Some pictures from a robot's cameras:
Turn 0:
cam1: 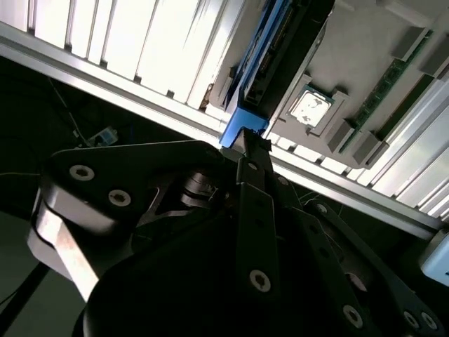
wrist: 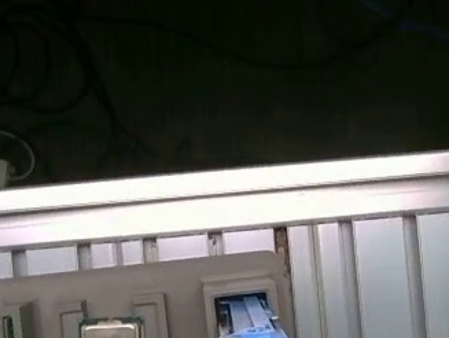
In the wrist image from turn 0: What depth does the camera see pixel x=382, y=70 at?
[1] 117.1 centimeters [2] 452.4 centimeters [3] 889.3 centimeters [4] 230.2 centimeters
[1] 117.1 centimeters
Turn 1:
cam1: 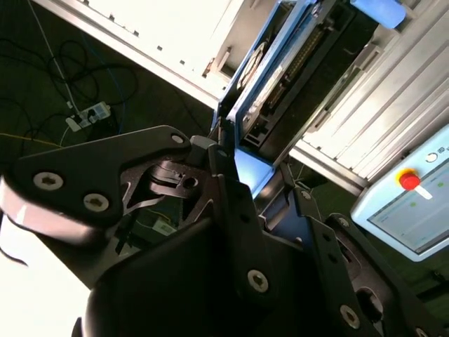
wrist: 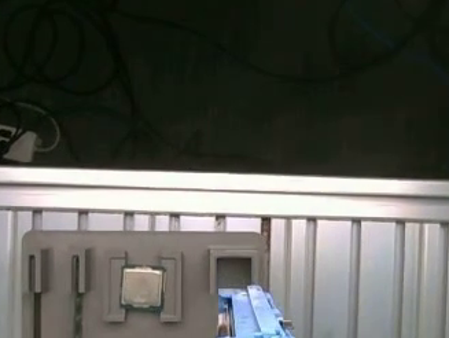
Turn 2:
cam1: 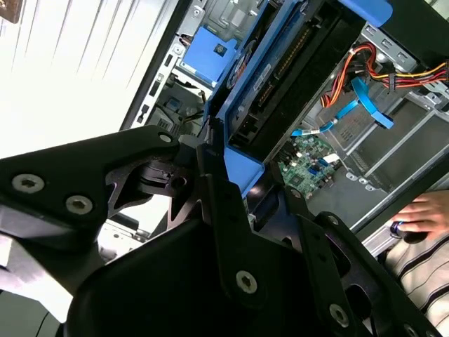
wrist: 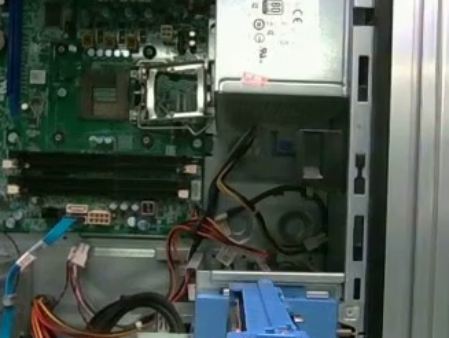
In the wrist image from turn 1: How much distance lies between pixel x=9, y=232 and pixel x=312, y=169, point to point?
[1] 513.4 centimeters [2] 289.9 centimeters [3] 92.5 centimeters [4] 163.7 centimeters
[3] 92.5 centimeters
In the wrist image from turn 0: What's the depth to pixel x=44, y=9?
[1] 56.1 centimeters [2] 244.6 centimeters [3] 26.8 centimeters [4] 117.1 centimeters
[4] 117.1 centimeters
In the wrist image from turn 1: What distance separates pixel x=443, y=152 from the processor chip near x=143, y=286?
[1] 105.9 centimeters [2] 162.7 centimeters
[1] 105.9 centimeters
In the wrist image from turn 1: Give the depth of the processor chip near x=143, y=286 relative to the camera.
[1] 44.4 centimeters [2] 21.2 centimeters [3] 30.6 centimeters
[1] 44.4 centimeters
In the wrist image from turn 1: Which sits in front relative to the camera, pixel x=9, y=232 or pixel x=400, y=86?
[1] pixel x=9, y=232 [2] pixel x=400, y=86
[1] pixel x=9, y=232
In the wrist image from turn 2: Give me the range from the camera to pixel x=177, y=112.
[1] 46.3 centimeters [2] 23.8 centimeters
[1] 46.3 centimeters
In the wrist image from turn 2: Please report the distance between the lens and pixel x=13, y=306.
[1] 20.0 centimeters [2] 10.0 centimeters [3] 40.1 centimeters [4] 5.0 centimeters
[3] 40.1 centimeters
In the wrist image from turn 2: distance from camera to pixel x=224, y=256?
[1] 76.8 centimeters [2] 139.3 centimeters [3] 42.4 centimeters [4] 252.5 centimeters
[3] 42.4 centimeters
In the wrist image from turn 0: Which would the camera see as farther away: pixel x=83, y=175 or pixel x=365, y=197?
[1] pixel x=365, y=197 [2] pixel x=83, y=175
[2] pixel x=83, y=175
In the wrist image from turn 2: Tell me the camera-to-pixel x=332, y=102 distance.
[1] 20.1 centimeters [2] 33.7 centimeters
[2] 33.7 centimeters
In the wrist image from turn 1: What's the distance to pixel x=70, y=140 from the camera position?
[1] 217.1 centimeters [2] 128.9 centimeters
[2] 128.9 centimeters
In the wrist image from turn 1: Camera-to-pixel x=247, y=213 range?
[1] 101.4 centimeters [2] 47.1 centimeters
[2] 47.1 centimeters
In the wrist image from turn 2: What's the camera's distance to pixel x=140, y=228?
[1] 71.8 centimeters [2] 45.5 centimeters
[2] 45.5 centimeters
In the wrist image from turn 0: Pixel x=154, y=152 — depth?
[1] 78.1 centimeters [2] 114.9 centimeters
[2] 114.9 centimeters
